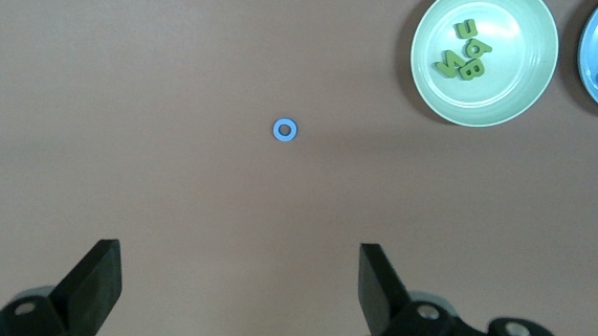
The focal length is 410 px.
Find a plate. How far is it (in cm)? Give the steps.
Location: (501, 54)
Edges: (411, 52), (557, 52)
Size in pixels = 557 - 411 = 146 px
True size: about 19.6 cm
Distance from the camera = focal length * true size / size in pixels = 410 * 19.6 / 146 = 55.0 cm
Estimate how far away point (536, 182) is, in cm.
59.5
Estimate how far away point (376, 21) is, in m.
0.557
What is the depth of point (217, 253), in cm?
61.5
